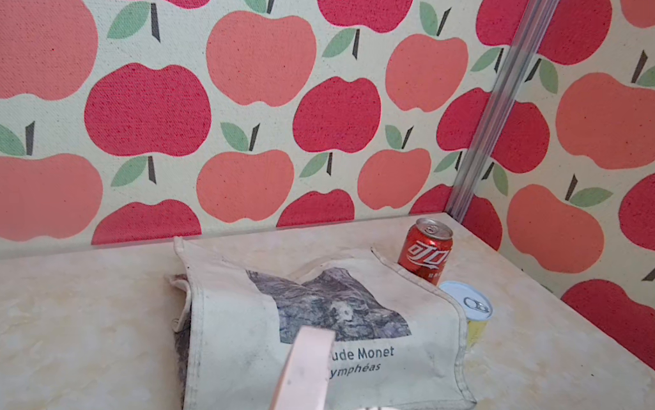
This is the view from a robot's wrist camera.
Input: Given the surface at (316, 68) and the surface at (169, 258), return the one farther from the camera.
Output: the surface at (316, 68)
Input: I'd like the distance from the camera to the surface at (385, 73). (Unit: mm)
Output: about 823 mm
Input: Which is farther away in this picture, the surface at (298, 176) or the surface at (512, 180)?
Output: the surface at (512, 180)
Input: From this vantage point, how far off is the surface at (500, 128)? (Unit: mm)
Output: about 997 mm
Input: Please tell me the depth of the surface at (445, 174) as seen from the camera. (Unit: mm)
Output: about 1035 mm
